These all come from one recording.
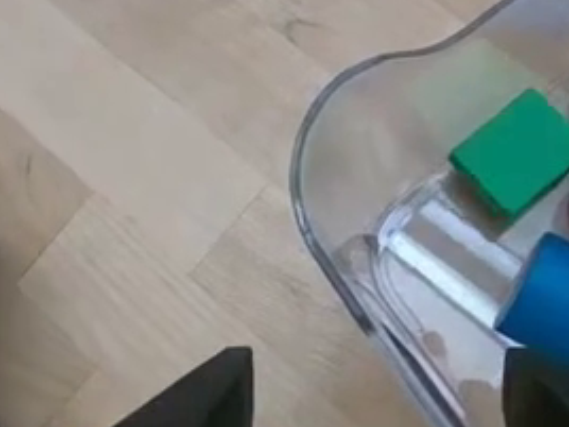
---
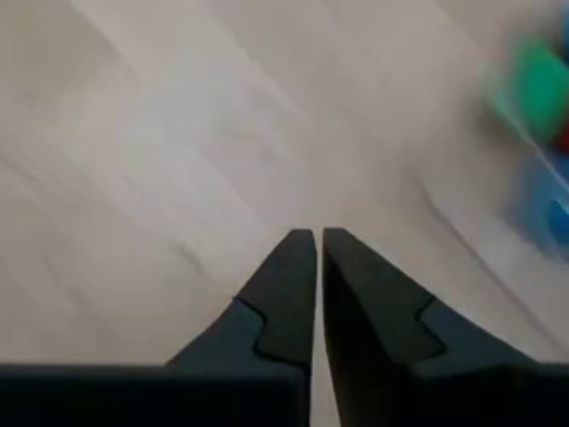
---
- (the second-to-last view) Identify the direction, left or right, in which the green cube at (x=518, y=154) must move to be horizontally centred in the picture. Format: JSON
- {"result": "left"}
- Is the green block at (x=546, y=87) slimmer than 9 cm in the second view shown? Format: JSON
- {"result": true}
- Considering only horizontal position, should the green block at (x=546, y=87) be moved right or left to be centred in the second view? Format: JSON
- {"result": "left"}
